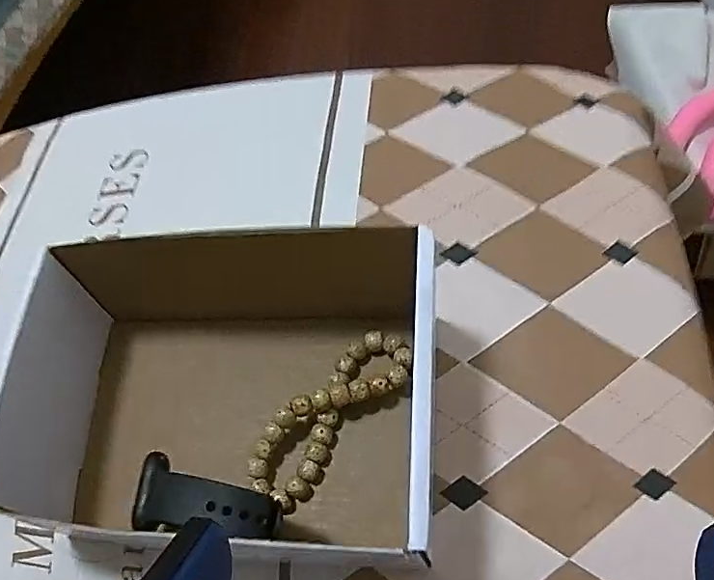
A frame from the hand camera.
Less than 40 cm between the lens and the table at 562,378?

yes

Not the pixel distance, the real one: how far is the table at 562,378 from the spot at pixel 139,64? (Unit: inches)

about 50.6 in

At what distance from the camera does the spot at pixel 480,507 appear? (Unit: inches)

about 9.2 in

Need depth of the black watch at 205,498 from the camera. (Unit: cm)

about 20.0 cm

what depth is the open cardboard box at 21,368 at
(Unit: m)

about 0.232 m

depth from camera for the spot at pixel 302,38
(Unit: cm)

about 119.1 cm

